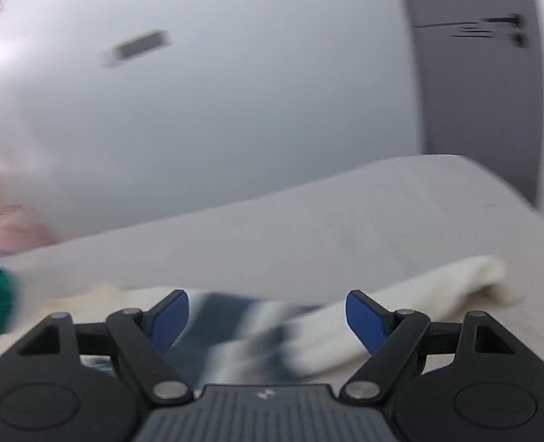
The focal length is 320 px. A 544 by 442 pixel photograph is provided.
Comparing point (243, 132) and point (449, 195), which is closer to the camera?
point (449, 195)

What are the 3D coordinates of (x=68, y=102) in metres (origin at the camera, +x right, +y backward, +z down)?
(-1.114, -1.470, -0.648)

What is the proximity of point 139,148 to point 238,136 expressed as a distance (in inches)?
21.49

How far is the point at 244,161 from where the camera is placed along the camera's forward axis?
175.8 centimetres

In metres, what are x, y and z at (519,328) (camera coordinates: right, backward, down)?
(0.304, -0.304, 0.133)

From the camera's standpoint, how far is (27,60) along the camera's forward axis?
130.5 cm

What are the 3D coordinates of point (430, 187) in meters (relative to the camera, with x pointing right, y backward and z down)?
(0.337, -0.641, -0.069)

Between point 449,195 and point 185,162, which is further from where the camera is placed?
point 185,162

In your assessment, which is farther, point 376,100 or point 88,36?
point 376,100

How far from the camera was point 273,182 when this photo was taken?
182.7 cm

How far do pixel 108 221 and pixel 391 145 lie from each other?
5.682 ft

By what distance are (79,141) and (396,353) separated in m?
1.923

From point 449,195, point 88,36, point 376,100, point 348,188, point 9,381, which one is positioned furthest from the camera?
point 376,100

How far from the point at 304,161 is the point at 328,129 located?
0.221m

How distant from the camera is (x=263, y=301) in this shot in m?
0.474

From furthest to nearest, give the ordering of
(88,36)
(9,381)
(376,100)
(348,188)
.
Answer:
(376,100), (88,36), (348,188), (9,381)

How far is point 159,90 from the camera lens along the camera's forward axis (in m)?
1.540

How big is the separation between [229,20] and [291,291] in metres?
1.488

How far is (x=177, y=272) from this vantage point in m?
0.576

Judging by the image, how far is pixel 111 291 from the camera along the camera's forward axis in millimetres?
556

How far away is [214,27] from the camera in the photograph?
4.727 ft

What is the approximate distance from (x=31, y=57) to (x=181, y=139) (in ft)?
3.453

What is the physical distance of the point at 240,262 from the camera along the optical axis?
0.571 meters
